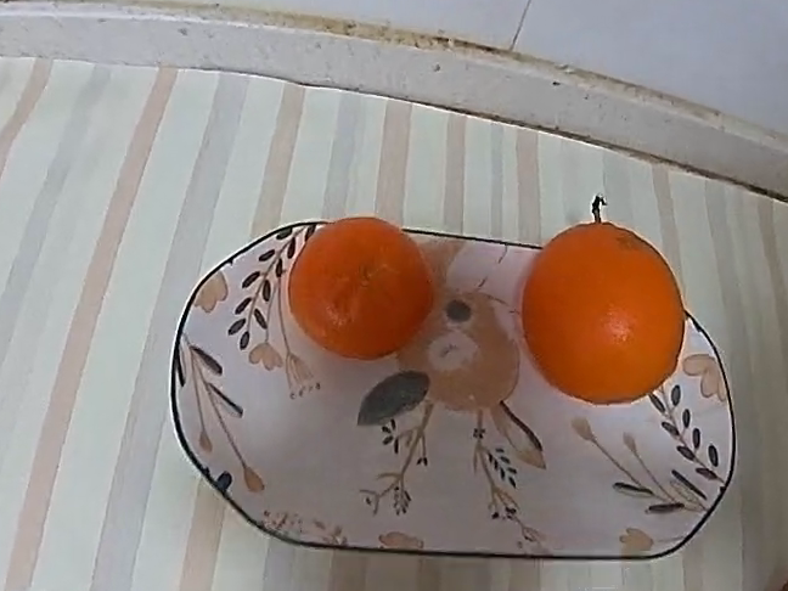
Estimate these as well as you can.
Find the real distance, not the image one, between the floral oval plate seen at (545, 501) and the larger orange seen at (602, 313). Use centimeters.
Answer: 9.3
What's the camera depth reading for the floral oval plate in centimeters?
Answer: 33.8
Can you estimate how wide the mandarin actually is in centimeters?
Answer: 6.2
